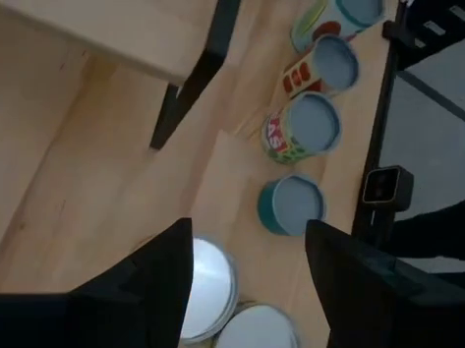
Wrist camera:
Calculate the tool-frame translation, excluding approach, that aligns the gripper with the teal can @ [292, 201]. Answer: 5.9 centimeters right; 7.8 centimeters down
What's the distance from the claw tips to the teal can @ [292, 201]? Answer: approximately 22.9 centimeters
